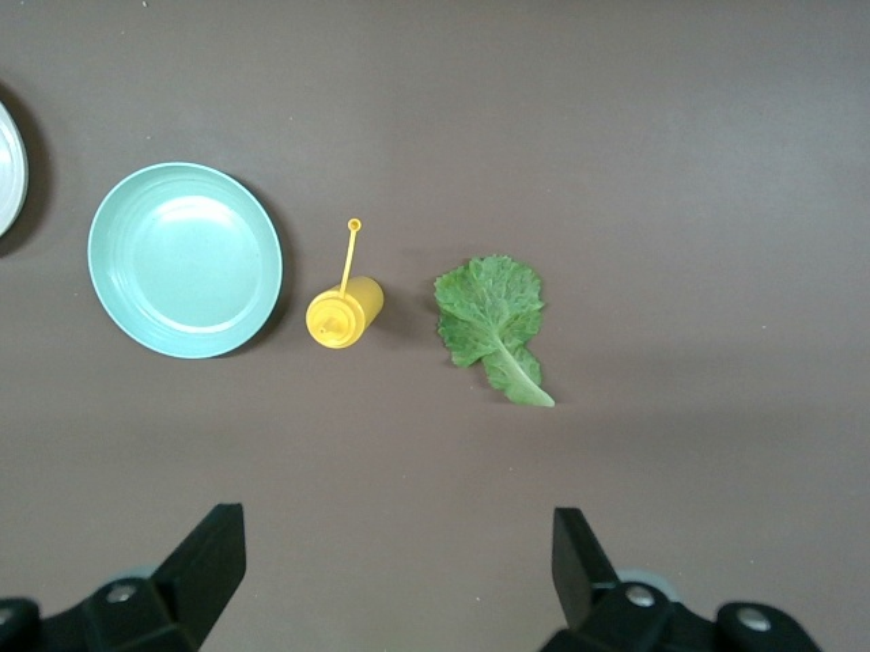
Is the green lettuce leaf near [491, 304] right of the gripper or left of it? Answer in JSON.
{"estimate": "right"}
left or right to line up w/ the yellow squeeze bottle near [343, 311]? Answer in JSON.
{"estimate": "left"}
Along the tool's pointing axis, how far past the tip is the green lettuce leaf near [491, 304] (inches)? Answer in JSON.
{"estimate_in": 15.2}
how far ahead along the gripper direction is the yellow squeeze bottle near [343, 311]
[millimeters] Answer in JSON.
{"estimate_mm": 255}
